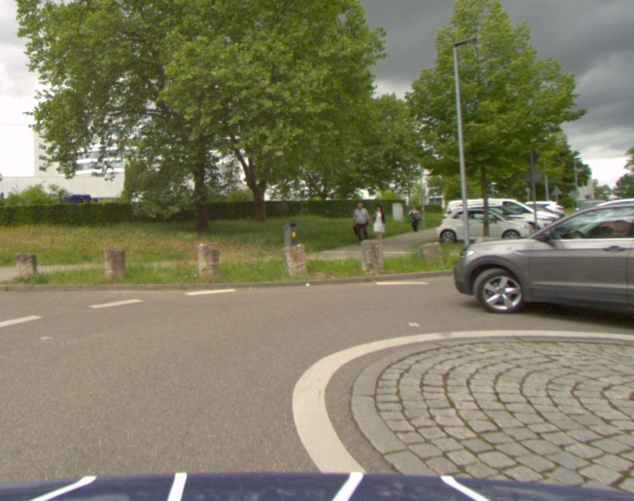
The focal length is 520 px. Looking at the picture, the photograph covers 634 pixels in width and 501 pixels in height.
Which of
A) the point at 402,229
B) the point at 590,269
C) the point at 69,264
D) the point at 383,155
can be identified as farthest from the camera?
the point at 383,155

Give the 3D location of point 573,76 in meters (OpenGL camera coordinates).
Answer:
(7.61, 5.53, -18.57)

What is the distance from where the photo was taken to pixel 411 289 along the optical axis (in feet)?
35.3

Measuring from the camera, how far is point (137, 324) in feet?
24.8

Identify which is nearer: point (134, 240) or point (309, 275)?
point (309, 275)

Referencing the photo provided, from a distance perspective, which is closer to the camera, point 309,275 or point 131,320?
point 131,320

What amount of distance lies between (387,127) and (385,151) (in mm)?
2001

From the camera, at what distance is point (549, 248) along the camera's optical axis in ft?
25.4

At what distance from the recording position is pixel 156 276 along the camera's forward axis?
11263 mm

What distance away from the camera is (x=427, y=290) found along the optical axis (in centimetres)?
1071

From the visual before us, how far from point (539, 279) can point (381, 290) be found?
323 cm

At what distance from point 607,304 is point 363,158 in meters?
41.5

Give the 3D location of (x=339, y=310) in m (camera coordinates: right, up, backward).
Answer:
(0.23, -0.92, -8.54)

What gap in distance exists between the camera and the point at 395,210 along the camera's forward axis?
42.6 meters

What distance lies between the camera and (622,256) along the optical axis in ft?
23.9

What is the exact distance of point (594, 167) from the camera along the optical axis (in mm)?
91527

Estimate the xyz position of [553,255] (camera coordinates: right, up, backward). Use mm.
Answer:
(2888, -20, -7808)

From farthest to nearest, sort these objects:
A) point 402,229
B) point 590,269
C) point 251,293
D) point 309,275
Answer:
point 402,229
point 309,275
point 251,293
point 590,269

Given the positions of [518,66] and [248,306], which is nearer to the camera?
[248,306]

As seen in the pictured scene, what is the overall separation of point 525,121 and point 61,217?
23307 mm

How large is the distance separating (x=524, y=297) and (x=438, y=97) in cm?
1359

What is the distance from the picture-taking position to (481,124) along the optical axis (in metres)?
18.9

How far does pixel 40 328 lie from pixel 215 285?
390 cm
